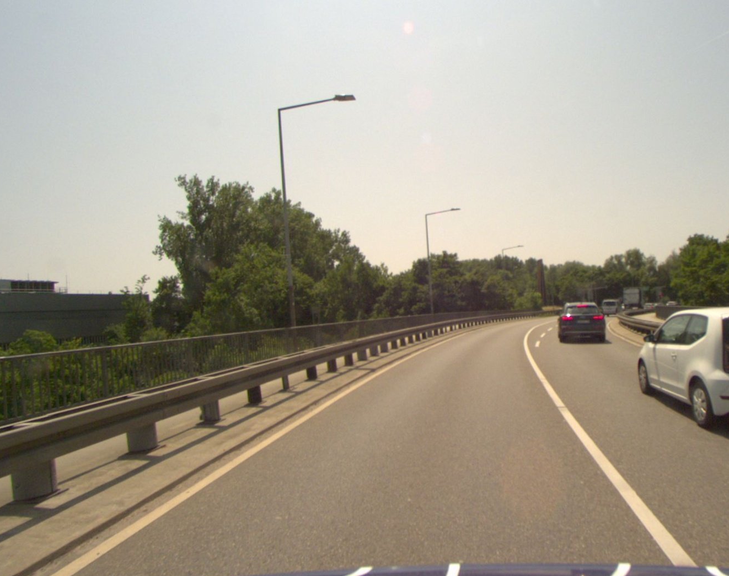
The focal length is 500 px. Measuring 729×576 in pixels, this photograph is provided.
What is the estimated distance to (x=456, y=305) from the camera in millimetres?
56559

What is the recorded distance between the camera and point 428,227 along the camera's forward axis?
123ft

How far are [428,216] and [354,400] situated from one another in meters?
29.7

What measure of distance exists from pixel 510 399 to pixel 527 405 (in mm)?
660

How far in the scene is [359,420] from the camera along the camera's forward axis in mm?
7738

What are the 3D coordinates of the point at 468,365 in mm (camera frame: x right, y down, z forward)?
(3029, 2190, 13890)

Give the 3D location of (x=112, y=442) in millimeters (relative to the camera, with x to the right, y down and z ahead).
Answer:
(-2228, 1424, 5003)

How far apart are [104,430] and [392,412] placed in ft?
14.4

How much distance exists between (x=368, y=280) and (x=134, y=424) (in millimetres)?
66456

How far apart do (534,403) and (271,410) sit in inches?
172

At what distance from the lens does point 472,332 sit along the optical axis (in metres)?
29.8

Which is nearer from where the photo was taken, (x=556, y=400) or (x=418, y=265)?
(x=556, y=400)

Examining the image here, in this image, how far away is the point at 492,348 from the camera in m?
18.9

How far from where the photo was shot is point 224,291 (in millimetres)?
62291

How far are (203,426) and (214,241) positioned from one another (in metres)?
81.8

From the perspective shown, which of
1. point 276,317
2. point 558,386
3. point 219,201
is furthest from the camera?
point 219,201

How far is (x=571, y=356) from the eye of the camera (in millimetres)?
15111

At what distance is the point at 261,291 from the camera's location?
6102 cm

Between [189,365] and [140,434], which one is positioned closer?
[140,434]

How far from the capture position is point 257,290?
61376 mm

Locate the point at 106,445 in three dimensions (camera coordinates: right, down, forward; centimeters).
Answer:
(-224, 142, 492)

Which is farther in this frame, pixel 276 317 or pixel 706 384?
pixel 276 317

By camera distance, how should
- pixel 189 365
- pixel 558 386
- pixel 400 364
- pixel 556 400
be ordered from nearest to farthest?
pixel 556 400
pixel 558 386
pixel 189 365
pixel 400 364
